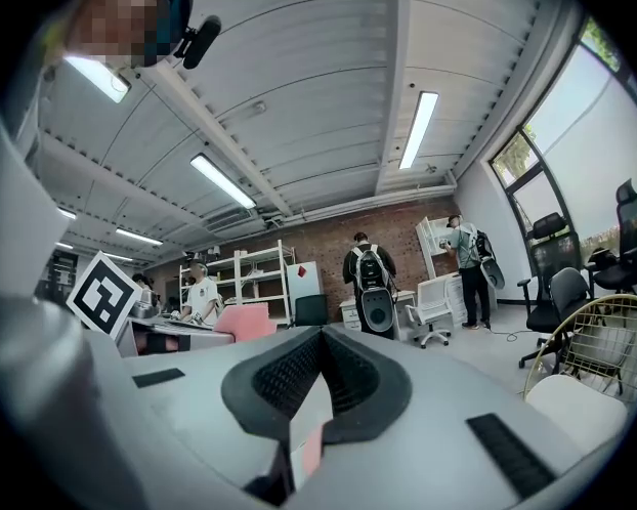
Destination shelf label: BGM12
Q: How far away from the viewer does the surface at (x=206, y=266) sit in cm? Tell me briefly.
A: Approximately 165 cm.
Q: From this vantage point, how far off is the point @ (x=245, y=322) in cm? Tell me briefly.
A: Depth: 20 cm.
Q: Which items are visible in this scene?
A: Chairs, shelves, backpacks, ceiling lights, windows and a black-and-white marker.
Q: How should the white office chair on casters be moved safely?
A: Hold it by the backrest and roll it slowly along the floor, keeping clear of people and cables.
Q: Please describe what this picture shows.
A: The picture shows a wide-angle view, past a gripper in the foreground, of an office with a brick wall, shelving, chairs and several people, two of whom are wearing backpacks.
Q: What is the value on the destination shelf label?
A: BGM12
Q: How far away from the viewer does the surface at (x=405, y=312) sit in cm? Tell me briefly.
A: I'd say 213 cm.
